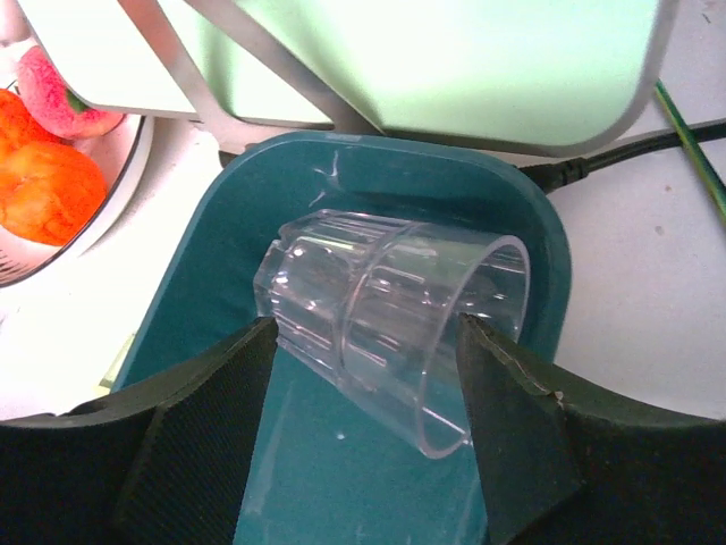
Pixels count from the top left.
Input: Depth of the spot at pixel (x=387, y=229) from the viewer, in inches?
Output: 6.7 inches.
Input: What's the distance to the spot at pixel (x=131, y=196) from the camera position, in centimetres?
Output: 31.7 centimetres.
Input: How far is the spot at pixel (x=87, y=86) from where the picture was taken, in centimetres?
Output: 28.1 centimetres.
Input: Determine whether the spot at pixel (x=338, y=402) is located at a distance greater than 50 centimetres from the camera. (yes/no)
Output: No.
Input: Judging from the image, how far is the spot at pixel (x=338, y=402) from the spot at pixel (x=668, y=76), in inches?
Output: 8.7 inches.
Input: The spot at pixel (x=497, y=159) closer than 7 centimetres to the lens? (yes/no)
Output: No.
